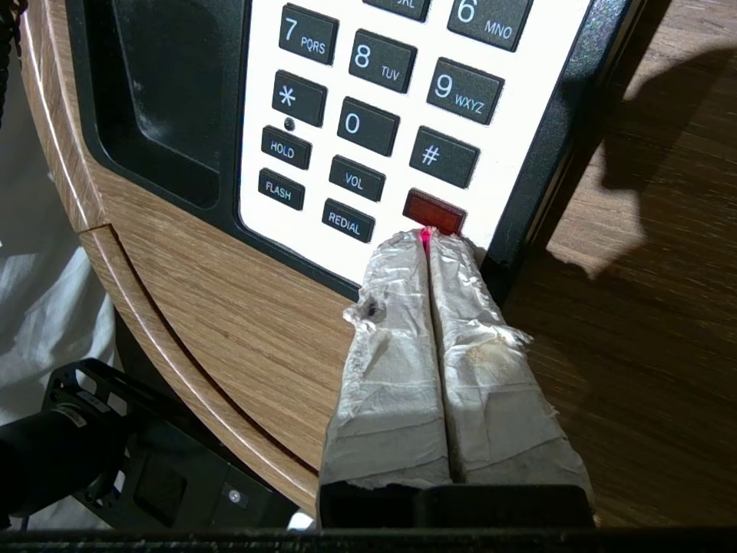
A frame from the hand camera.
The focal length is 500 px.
The distance from the camera to the spot at pixel (669, 331) is thirteen centimetres.
The distance between the lens and the spot at pixel (359, 36) is eleven centimetres.
When the spot at pixel (644, 428) and the spot at pixel (453, 266) are compared by distance to the camera, the closer is the spot at pixel (453, 266).
The spot at pixel (544, 203) has a depth from the camera of eleven centimetres.
Looking through the camera, the spot at pixel (43, 117) is about twenty-two centimetres away.
